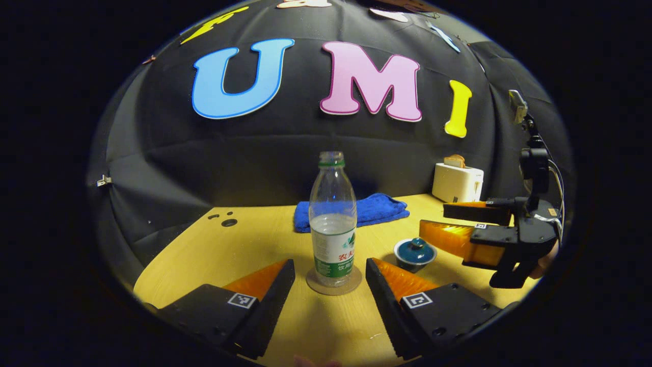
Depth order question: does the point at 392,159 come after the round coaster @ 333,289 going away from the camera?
Yep
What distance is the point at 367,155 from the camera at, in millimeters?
512 millimeters
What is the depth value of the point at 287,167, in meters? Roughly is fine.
0.48 meters
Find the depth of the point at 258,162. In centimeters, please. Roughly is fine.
45 centimeters
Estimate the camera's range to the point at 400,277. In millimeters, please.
101 millimeters
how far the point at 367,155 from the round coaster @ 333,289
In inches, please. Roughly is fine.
17 inches
